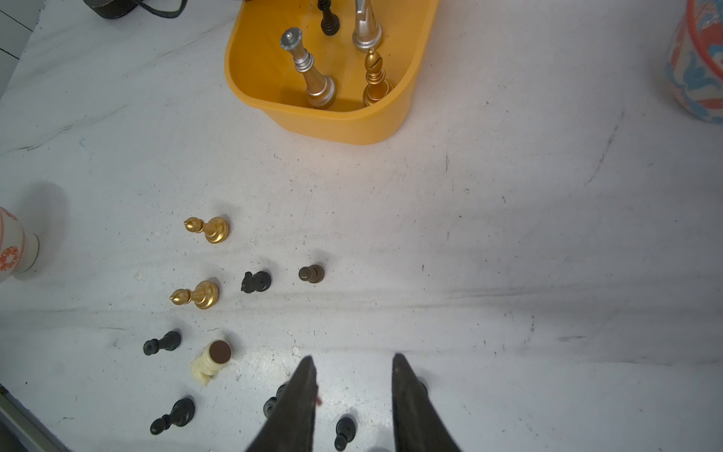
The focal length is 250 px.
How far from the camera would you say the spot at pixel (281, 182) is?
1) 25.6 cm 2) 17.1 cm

1

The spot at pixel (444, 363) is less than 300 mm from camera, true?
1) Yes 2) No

1

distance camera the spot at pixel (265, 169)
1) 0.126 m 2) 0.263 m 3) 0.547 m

2

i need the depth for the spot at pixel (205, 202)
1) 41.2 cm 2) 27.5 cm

2

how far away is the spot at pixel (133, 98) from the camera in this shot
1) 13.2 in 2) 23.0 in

1

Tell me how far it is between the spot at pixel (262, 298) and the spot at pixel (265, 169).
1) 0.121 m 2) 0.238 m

1

